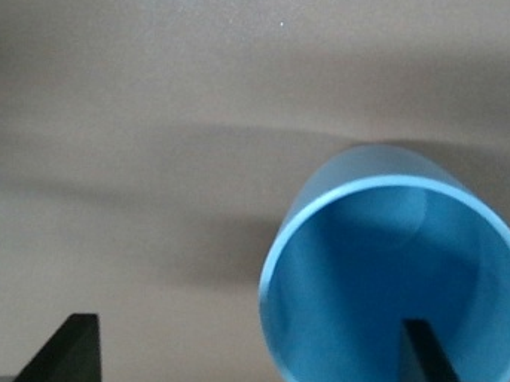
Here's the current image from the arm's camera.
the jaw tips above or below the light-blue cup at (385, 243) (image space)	below
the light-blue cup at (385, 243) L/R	right
